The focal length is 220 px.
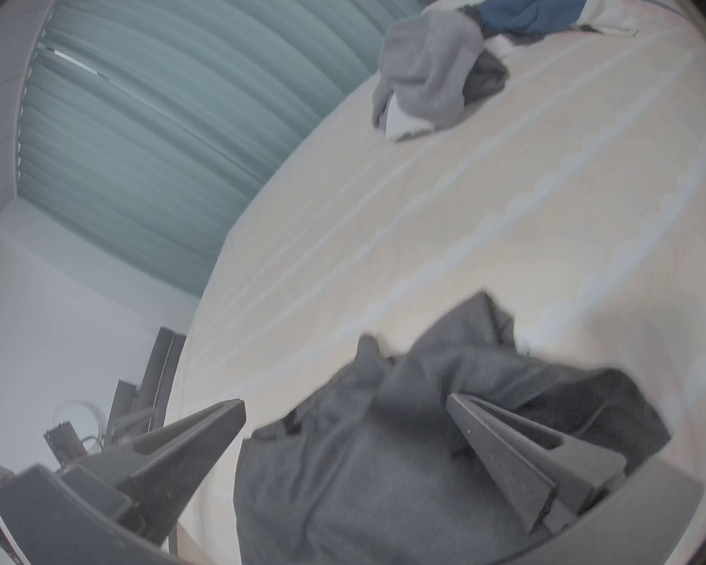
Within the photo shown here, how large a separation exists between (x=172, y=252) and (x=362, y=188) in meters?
2.164

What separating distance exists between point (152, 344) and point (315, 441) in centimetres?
254.0

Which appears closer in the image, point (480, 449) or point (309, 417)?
point (480, 449)

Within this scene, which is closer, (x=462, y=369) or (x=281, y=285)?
(x=462, y=369)

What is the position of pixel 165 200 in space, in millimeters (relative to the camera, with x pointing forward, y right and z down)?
(1320, -1432, -646)

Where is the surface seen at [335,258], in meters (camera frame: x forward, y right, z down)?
(0.266, -0.021, -0.029)

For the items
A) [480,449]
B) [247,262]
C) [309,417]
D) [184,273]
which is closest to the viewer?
[480,449]

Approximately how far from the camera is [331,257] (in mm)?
274

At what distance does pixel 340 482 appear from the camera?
111 millimetres

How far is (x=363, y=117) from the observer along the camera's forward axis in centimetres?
48.9

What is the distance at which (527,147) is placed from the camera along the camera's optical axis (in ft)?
0.478

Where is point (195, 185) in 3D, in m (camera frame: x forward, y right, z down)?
(1.302, -1.119, -0.710)

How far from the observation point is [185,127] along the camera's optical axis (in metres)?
1.005

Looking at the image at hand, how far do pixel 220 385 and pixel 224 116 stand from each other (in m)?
1.481

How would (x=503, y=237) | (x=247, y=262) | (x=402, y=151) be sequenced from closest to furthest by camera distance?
(x=503, y=237)
(x=402, y=151)
(x=247, y=262)

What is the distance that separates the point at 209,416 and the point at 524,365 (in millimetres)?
133

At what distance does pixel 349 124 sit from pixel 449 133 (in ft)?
1.421

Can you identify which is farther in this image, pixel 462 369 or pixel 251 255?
pixel 251 255

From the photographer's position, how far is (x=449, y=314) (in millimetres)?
122

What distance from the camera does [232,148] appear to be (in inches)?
46.80

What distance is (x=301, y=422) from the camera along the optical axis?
16.3 centimetres

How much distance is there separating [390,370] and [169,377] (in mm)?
2447

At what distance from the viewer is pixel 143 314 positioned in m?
1.622
